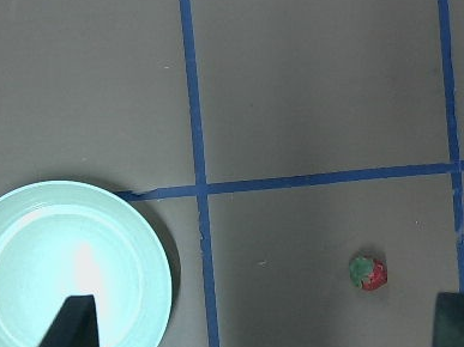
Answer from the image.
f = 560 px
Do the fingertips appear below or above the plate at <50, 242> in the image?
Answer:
below
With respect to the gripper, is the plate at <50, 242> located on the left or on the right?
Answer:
left
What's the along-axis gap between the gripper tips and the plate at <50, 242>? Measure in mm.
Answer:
331
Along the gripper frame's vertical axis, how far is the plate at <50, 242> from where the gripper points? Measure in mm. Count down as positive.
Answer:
96
